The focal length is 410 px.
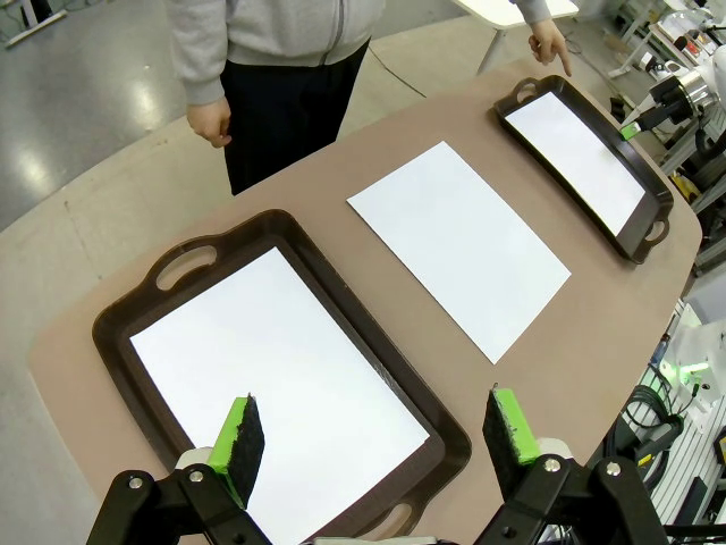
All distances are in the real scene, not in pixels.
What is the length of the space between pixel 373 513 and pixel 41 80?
2.57m

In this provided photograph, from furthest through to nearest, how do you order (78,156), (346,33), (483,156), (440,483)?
(78,156) > (483,156) > (346,33) > (440,483)

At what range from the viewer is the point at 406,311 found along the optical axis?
1.677 feet

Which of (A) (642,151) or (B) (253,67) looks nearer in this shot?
(B) (253,67)

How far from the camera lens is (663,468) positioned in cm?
62.7

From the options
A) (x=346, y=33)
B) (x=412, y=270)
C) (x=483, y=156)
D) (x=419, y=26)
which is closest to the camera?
(x=412, y=270)

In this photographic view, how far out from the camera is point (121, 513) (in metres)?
0.07

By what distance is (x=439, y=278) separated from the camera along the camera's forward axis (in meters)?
0.54

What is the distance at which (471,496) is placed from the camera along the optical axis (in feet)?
1.42

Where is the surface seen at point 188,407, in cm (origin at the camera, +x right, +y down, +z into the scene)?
(-19.3, 14.5, 41.1)

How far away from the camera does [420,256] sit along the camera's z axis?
546 millimetres

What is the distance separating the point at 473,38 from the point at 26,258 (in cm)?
279.5

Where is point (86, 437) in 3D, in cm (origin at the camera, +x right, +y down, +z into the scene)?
(-32.2, 18.9, 37.4)

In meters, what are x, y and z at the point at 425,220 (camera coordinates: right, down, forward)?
(0.089, -0.077, 0.569)

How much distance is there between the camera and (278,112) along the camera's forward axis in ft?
2.31

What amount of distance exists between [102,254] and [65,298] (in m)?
0.22

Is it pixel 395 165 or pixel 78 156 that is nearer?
pixel 395 165

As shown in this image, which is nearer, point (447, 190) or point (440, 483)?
point (440, 483)

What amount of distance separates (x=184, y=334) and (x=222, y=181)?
124.0 cm

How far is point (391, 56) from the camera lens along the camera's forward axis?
207.5 cm

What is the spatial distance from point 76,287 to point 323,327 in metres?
1.27

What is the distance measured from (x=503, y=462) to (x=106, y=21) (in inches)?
115.51

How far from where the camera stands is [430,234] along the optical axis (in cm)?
56.2
